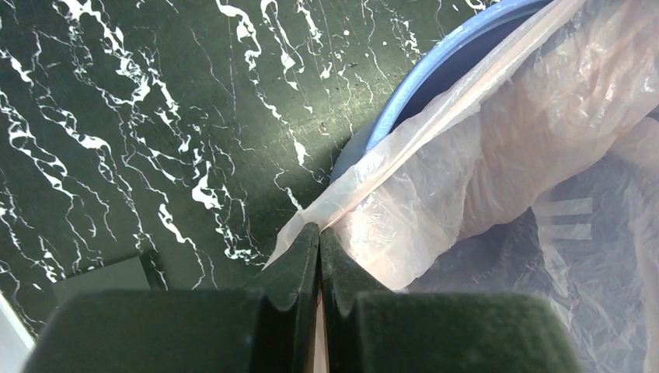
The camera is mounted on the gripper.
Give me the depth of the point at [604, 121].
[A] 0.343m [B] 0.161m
B
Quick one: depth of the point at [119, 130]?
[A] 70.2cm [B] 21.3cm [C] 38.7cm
C
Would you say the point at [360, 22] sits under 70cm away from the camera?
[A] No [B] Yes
B
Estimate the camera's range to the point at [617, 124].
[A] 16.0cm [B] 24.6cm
A
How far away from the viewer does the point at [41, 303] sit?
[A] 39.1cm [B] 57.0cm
A
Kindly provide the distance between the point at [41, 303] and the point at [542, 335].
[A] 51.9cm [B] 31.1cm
A
